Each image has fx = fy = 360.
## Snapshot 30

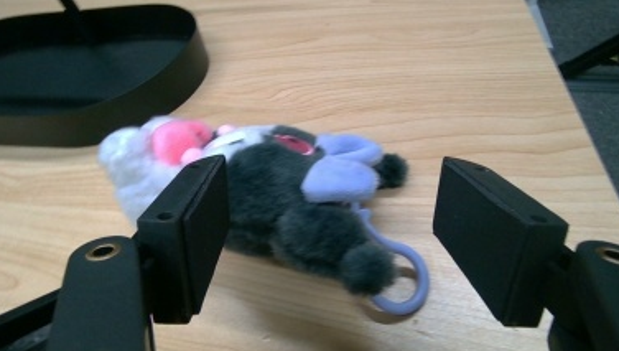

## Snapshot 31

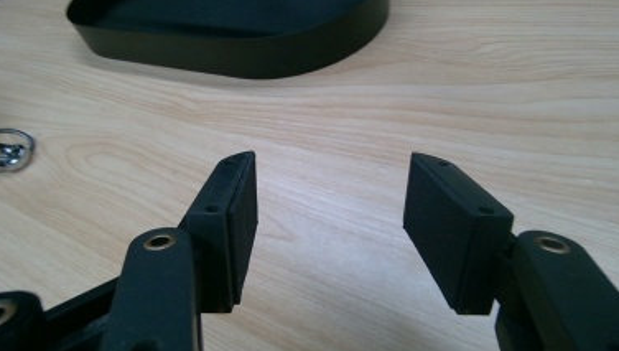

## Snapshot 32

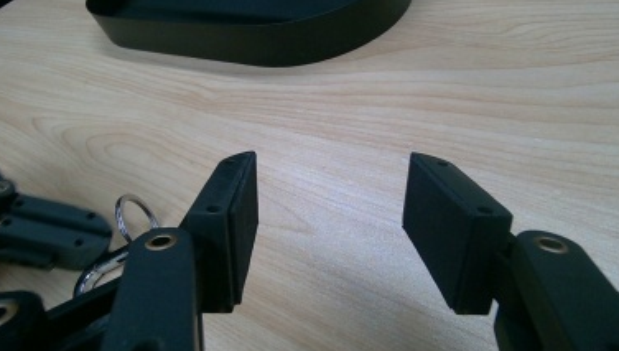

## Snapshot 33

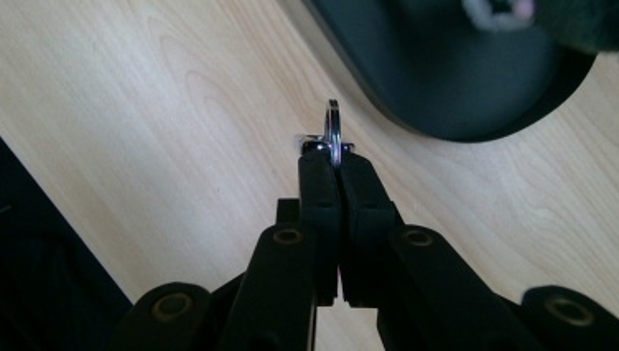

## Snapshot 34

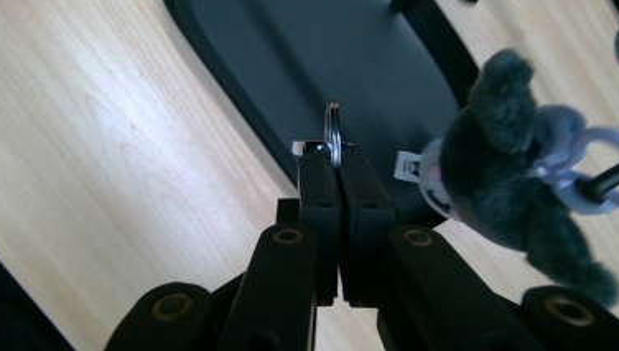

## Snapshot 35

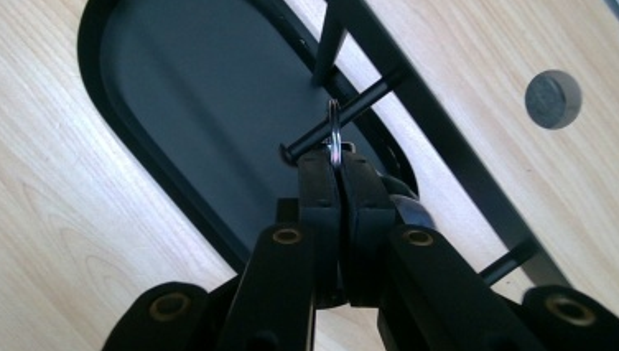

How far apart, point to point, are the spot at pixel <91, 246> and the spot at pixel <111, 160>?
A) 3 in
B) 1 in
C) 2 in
A) 3 in
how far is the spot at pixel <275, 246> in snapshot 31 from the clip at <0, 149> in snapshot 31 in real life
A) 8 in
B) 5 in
A) 8 in
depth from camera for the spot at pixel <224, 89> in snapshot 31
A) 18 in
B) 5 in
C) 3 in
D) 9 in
D) 9 in
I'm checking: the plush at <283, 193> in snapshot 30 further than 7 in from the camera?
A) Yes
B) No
B) No
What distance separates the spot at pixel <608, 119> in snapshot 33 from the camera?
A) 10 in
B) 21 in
A) 10 in
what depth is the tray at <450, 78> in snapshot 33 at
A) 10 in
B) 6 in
A) 10 in
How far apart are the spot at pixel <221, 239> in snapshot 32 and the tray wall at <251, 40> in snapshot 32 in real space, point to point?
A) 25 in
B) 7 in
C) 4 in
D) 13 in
B) 7 in
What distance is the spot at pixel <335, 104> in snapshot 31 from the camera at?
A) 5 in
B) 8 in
B) 8 in
